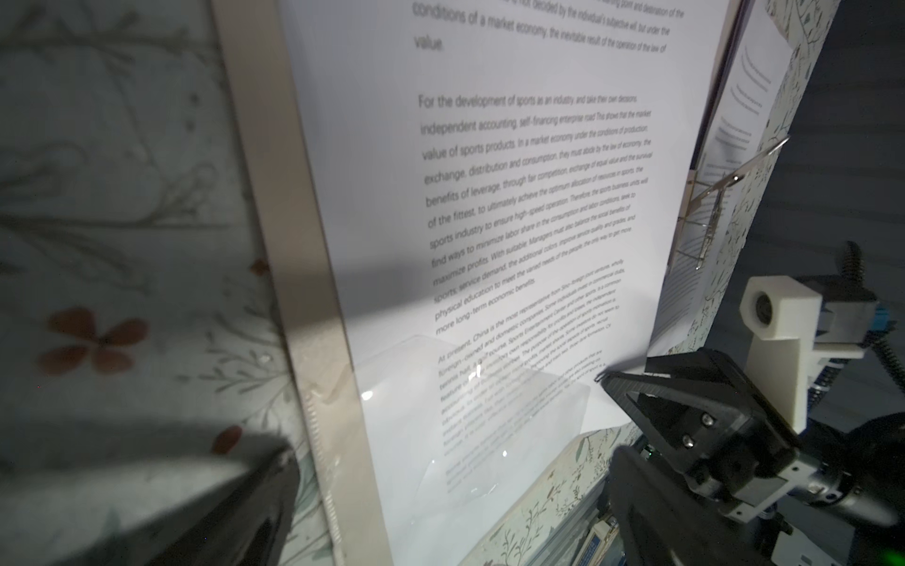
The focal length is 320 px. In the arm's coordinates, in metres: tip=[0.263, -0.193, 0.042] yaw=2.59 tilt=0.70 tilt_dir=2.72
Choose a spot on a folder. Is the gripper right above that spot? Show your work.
Folder: pixel (289, 255)
Going straight down, the gripper lands at: (397, 408)
Offset right in the picture ~ -0.026 m
Offset up in the picture ~ 0.060 m
Picture right, in the arm's axes = (cos(yaw), sin(yaw)) = (cos(2.59), sin(2.59)) = (-0.852, 0.524)
Picture up, in the arm's axes = (-sin(yaw), cos(yaw)) = (-0.524, -0.852)
Move = offset right * picture right + offset up * picture up = -0.026 * (-0.852, 0.524) + 0.060 * (-0.524, -0.852) = (-0.009, -0.065) m
Target = tip + move = (0.263, -0.193) + (-0.009, -0.065) = (0.254, -0.258) m
Length of the move = sqrt((-0.009)**2 + (-0.065)**2) = 0.066 m
Lined up (within 0.02 m)? 0.066 >= 0.02, so no
